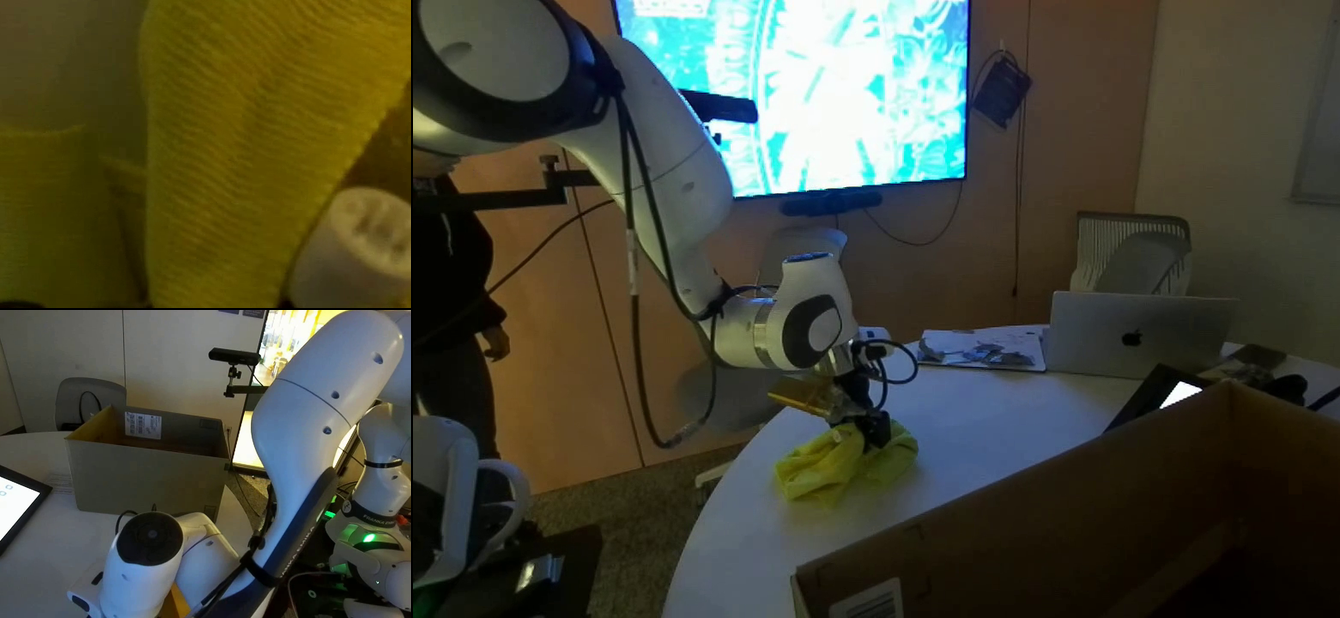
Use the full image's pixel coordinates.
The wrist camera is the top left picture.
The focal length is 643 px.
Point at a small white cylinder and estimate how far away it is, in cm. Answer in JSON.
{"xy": [366, 254], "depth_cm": 11.7}
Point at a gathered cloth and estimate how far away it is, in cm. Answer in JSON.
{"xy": [252, 143], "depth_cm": 12.7}
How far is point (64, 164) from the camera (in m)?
0.165
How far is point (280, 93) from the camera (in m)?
0.125
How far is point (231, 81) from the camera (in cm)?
12.5
